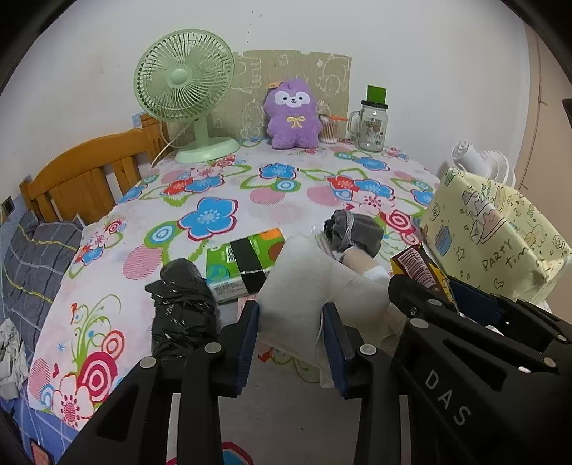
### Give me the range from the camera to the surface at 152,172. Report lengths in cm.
Its depth is about 42.7 centimeters.

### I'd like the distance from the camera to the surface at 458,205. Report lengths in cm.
16.8 centimeters, roughly.

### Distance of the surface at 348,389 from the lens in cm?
About 6.1 centimeters from the camera.

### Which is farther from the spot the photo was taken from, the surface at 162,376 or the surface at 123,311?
The surface at 123,311 is the more distant one.

